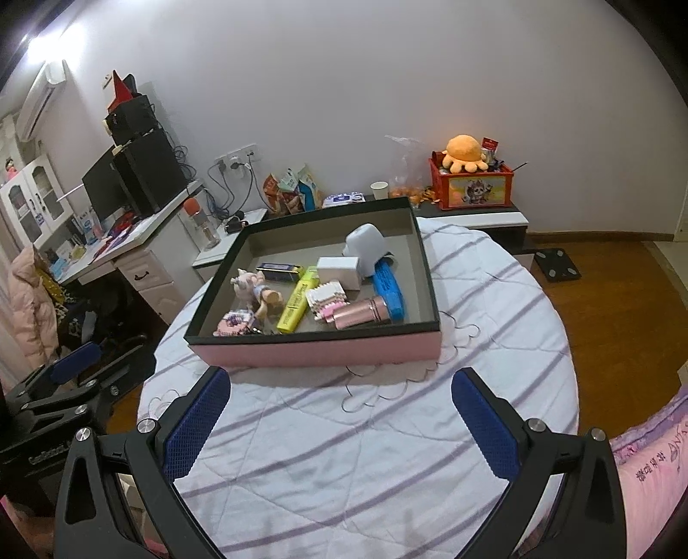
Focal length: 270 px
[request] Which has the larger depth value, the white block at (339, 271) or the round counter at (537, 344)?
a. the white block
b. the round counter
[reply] a
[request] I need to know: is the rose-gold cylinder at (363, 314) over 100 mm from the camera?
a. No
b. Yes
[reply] b
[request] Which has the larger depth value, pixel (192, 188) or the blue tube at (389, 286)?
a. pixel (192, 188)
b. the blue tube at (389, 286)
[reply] a
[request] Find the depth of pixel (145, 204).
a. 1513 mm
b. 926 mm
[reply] b
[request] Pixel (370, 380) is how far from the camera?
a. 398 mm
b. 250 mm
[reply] b
